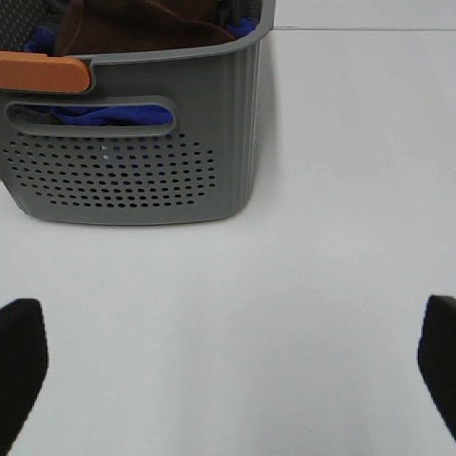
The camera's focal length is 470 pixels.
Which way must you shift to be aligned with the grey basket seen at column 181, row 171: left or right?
left
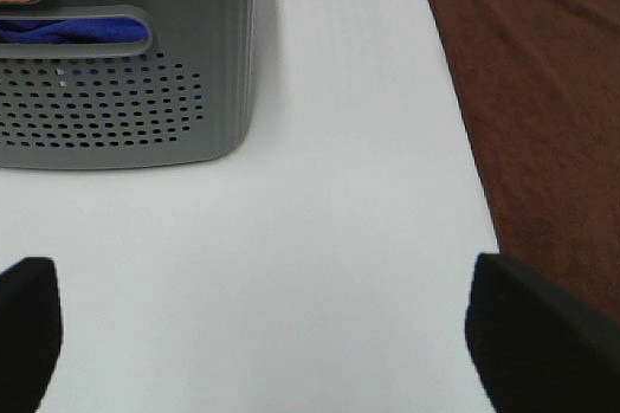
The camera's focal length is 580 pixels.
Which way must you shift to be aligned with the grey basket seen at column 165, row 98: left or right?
left
